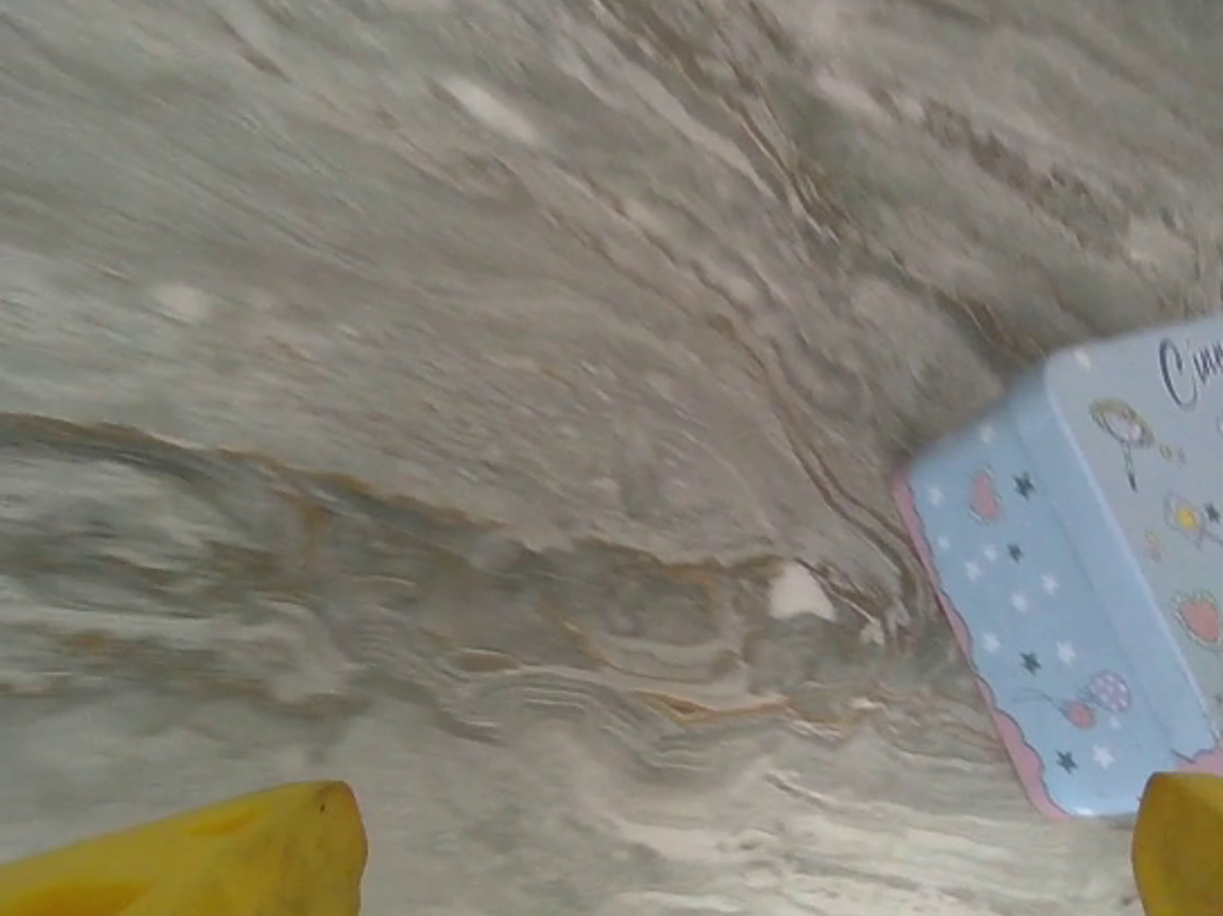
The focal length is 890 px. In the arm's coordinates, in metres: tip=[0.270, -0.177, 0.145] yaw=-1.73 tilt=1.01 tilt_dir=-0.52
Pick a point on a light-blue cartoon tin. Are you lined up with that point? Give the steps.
Light-blue cartoon tin: pixel (1181, 540)
Where the gripper would land if lowered vertically: (448, 876)
Gap right in the image ≈ 0.166 m
Gap up in the image ≈ 0.085 m
Image right, in the arm's axes = (cos(yaw), sin(yaw)) = (cos(-1.73), sin(-1.73)) = (-0.159, -0.987)
Image up, in the arm's axes = (-sin(yaw), cos(yaw)) = (0.987, -0.159)
Move = gap right * image right + gap up * image up = 0.166 * (-0.159, -0.987) + 0.085 * (0.987, -0.159) = (0.058, -0.177) m
Target = tip + move = (0.270, -0.177) + (0.058, -0.177) = (0.328, -0.354) m
Length of the move = sqrt(0.058^2 + (-0.177)^2) = 0.186 m
Lined up (within 0.02 m)? 0.186 >= 0.02, so no
